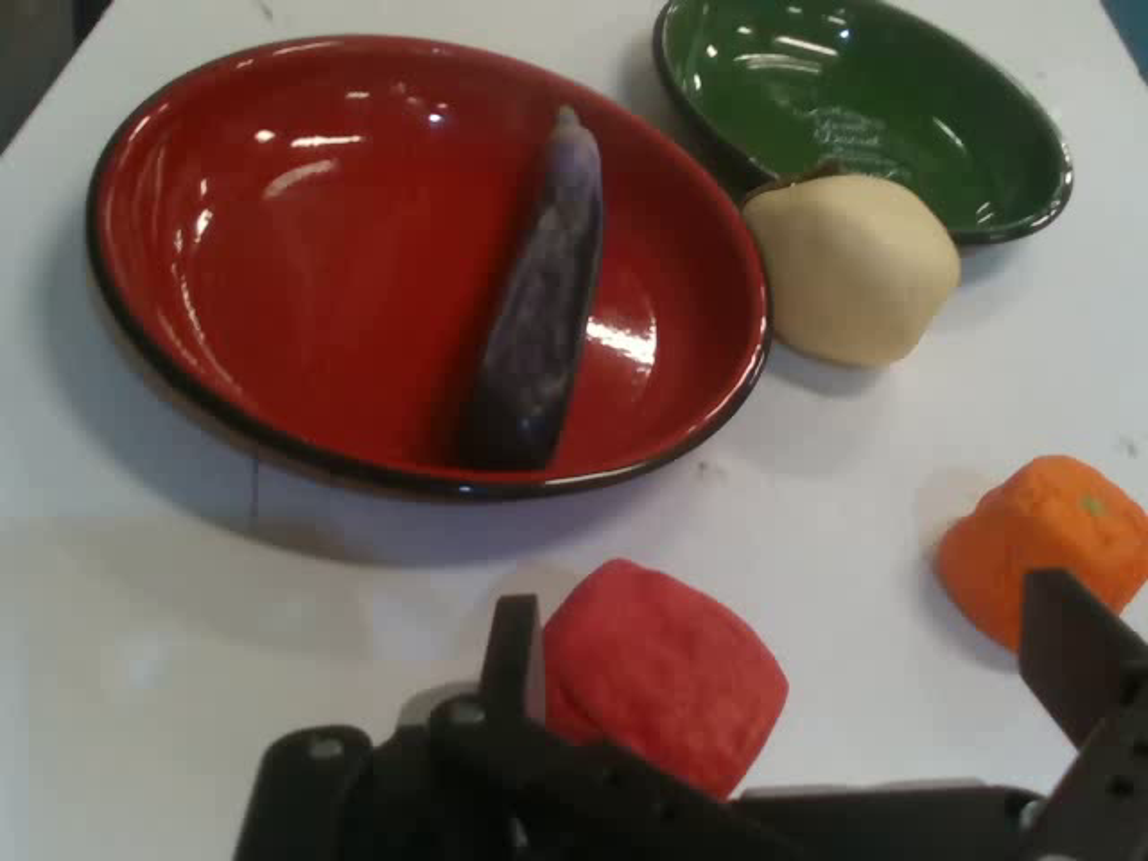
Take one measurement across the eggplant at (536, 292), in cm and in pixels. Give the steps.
Actual span ~ 3.1 cm
Edge pixels: (505, 283), (590, 309)
Span in the image = sqrt((590 - 505)**2 + (309 - 283)**2) = 89 px
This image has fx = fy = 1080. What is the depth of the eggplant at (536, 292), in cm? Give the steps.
Distance from the camera = focal length * actual span / span in the image = 1080 * 3.1 / 89 = 37.6 cm
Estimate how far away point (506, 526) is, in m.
0.358
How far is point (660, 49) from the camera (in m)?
0.525
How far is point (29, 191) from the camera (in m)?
0.402
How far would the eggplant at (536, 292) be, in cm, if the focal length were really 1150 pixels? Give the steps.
Distance from the camera = focal length * actual span / span in the image = 1150 * 3.1 / 89 = 40.1 cm
